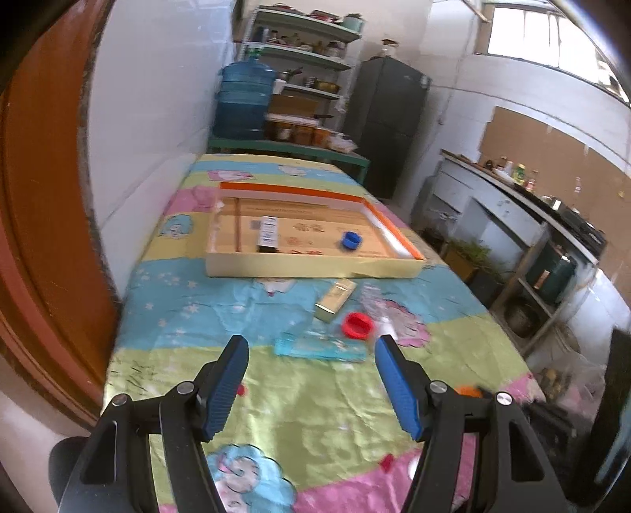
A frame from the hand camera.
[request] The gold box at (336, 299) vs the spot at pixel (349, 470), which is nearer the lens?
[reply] The spot at pixel (349, 470).
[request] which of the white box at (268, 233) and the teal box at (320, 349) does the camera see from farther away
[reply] The white box.
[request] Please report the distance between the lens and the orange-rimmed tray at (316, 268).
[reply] 284 millimeters.
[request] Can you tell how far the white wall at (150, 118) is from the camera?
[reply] 213 millimeters.
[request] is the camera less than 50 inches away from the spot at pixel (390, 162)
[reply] No.
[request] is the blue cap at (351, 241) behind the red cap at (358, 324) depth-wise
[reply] Yes.
